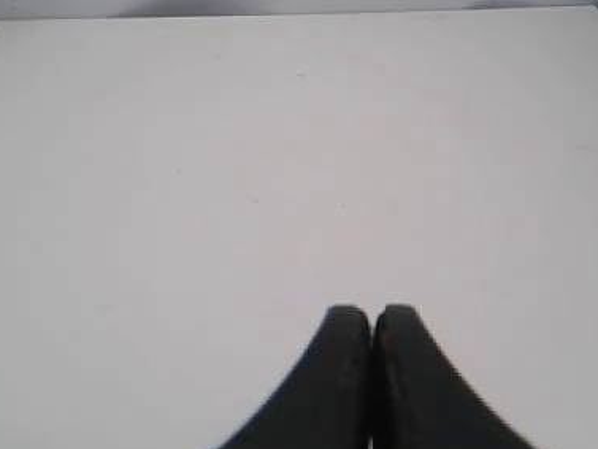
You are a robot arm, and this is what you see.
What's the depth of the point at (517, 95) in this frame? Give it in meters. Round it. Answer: Approximately 0.59 meters
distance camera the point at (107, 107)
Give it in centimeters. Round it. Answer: Approximately 60 centimeters
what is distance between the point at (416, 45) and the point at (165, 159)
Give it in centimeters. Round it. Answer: Approximately 27 centimeters
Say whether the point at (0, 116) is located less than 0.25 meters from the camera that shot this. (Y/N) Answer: N
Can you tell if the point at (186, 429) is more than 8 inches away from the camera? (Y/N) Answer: Y
